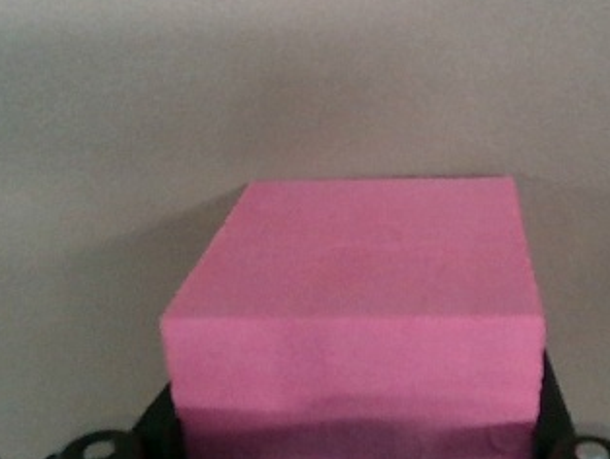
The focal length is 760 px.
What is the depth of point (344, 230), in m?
0.141
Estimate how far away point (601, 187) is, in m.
0.171
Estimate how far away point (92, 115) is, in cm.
16.2
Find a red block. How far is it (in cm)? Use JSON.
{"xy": [354, 333], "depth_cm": 11.3}
